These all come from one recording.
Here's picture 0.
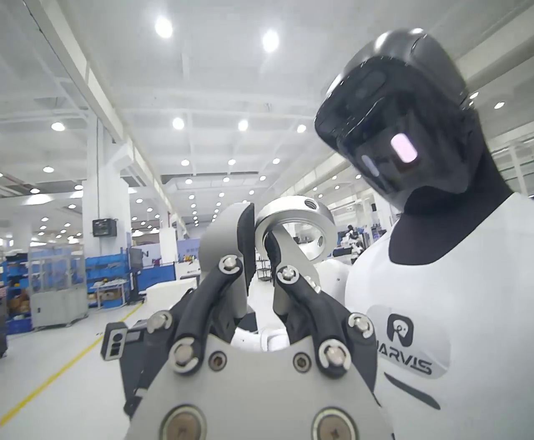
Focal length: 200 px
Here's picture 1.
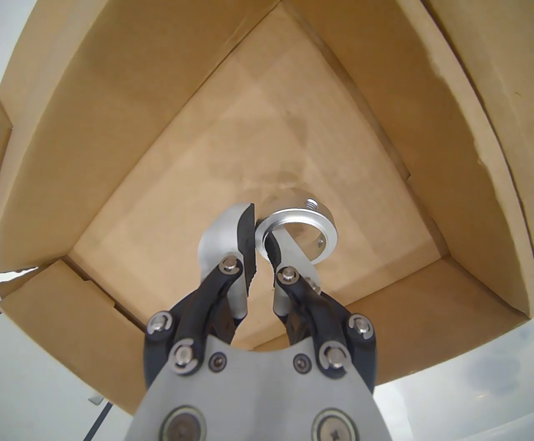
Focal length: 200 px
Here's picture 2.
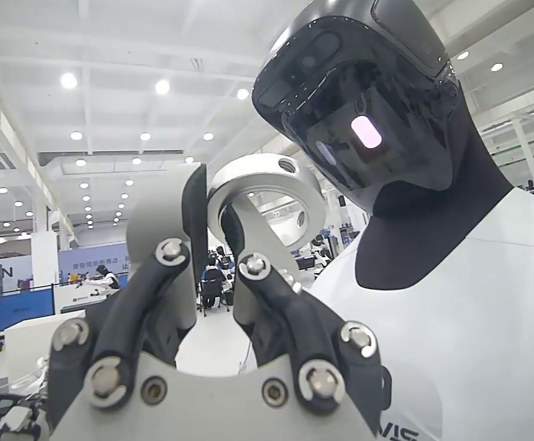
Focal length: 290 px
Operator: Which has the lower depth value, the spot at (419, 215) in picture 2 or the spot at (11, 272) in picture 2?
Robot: the spot at (419, 215) in picture 2
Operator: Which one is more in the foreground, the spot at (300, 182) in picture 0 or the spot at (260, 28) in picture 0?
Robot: the spot at (260, 28) in picture 0
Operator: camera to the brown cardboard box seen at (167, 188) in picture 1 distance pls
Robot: 0.5 ft
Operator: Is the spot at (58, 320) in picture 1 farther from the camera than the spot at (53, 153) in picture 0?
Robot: no
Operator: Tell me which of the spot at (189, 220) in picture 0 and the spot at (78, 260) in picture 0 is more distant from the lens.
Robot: the spot at (189, 220) in picture 0
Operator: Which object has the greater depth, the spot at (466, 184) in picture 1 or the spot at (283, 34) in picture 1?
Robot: the spot at (283, 34) in picture 1
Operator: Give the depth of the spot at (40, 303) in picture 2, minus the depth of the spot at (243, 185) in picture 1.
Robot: 17.0 ft
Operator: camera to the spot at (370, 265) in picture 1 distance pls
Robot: 0.5 ft
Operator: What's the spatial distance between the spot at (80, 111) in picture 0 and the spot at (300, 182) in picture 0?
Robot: 22.7 ft
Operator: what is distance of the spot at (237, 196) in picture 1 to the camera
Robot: 0.5 ft
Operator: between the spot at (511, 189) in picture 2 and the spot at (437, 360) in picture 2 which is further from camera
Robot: the spot at (511, 189) in picture 2
